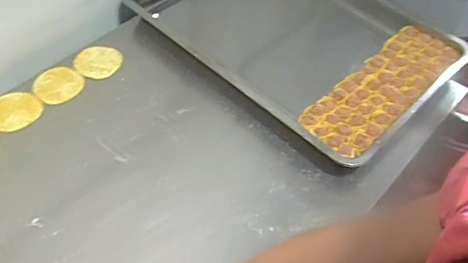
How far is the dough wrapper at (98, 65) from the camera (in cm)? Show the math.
Opposite edges: (72, 62), (122, 62)
Physical span ≈ 9.5 cm
Span in the image = 122 − 72 = 50 px
Focal length ≈ 450 px
Depth = focal length × physical span / span in the image = 450 × 9.5 / 50 = 85.5 cm
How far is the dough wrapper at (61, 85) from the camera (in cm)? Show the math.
Opposite edges: (32, 85), (85, 85)
Physical span ≈ 9.5 cm
Span in the image = 85 − 32 = 53 px
Depth = focal length × physical span / span in the image = 450 × 9.5 / 53 = 80.7 cm
